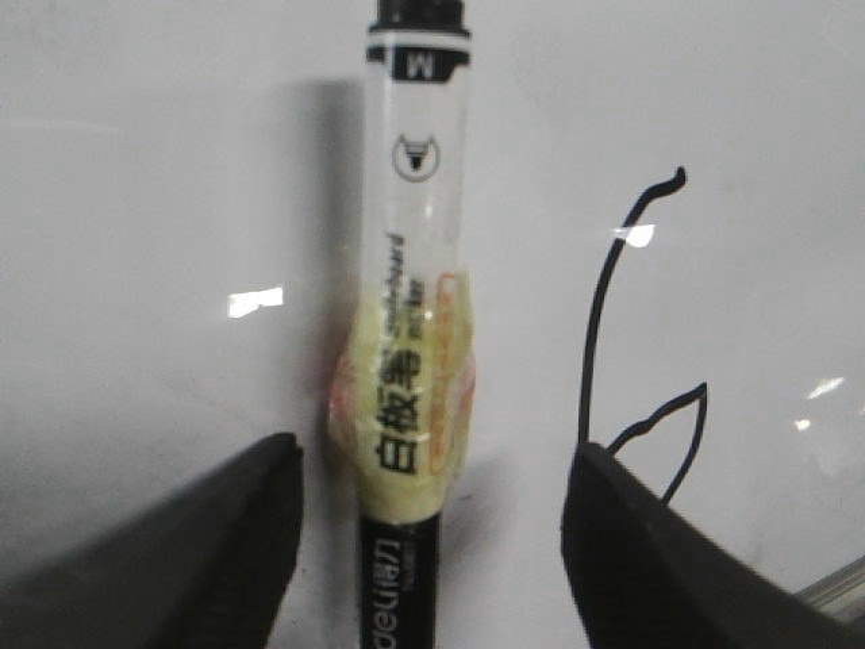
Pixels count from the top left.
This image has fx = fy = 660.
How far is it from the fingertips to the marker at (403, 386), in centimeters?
2.3
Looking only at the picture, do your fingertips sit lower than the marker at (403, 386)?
yes
